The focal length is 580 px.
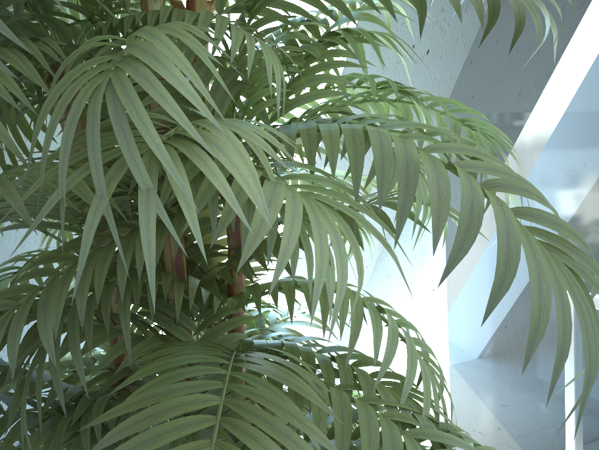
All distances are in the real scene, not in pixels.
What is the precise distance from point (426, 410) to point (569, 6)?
1.35 meters

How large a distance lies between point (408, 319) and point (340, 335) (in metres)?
1.75

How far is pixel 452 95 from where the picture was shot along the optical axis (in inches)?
76.8

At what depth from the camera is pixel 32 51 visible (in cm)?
51

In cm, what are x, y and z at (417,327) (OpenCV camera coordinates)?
(45, 39, 223)

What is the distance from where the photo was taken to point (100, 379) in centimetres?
71

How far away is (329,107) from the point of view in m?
0.73

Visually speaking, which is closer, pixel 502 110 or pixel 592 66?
pixel 592 66

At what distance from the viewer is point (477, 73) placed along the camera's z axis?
184 centimetres

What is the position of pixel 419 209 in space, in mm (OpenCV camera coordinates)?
(110, -14, 537)

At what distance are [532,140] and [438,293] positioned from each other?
0.67 meters

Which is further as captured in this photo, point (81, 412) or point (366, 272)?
point (366, 272)

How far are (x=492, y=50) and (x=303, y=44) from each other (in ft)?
3.89

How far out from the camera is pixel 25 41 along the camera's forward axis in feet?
1.72

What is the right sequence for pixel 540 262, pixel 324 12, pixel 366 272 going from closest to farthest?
1. pixel 540 262
2. pixel 324 12
3. pixel 366 272

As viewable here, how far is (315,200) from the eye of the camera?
436 millimetres

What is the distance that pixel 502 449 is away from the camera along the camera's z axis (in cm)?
190

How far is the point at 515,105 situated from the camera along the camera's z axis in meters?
1.72

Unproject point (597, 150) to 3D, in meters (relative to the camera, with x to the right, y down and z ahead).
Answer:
(0.76, -0.19, 1.50)

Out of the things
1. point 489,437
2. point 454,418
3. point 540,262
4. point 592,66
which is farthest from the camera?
point 454,418

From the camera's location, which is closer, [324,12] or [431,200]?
[431,200]

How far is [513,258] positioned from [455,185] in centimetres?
164

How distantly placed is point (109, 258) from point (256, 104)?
286 millimetres
